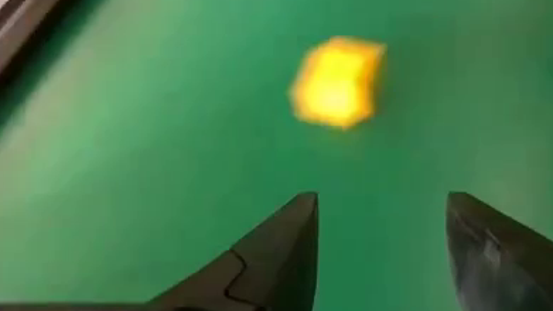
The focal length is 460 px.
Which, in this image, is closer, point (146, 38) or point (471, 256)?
point (471, 256)

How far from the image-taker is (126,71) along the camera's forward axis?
1.004 feet

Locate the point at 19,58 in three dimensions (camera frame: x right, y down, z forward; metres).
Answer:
(-0.167, -0.064, 0.326)

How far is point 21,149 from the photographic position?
302mm

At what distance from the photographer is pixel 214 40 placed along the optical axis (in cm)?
29.8

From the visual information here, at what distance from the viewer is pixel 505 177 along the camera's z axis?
0.706 ft

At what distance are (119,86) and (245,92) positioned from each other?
0.084 meters

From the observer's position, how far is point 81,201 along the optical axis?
276mm

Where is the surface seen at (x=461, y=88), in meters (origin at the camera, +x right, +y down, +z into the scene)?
(0.102, -0.037, 0.240)

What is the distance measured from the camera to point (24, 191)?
28.9 centimetres

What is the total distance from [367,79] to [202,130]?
0.101 meters

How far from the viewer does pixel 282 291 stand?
2.72 inches

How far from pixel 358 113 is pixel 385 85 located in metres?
0.028

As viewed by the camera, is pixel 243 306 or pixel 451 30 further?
pixel 451 30

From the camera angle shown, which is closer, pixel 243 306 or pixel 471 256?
pixel 243 306

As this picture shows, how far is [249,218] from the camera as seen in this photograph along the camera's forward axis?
0.245 metres

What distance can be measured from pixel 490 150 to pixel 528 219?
3.9 centimetres

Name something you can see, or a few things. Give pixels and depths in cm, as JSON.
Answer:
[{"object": "block", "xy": [338, 82], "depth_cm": 23.0}]
